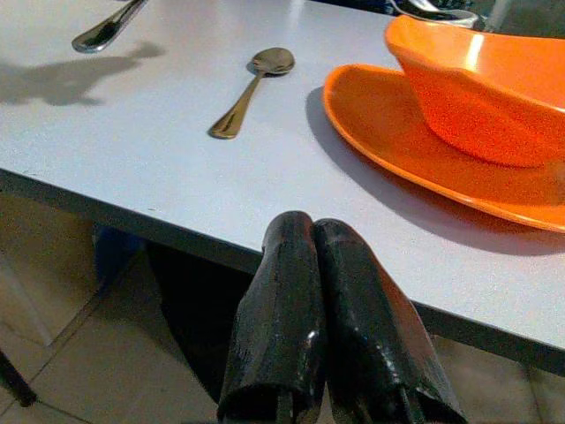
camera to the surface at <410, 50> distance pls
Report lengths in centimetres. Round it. Relative to the camera, the surface at <410, 50> sits at a depth of 21 cm.
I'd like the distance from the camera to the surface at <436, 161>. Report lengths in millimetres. From the viewpoint of this photo, the surface at <436, 161> is 234 mm away.
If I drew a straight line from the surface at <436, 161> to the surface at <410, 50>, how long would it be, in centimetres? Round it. Taking depth into account, the surface at <436, 161> and the surface at <410, 50> are 7 cm apart.
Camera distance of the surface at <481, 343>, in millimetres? The camera sees the surface at <481, 343> at a depth of 149 mm.
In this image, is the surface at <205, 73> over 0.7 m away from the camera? No
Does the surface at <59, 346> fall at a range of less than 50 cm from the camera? No
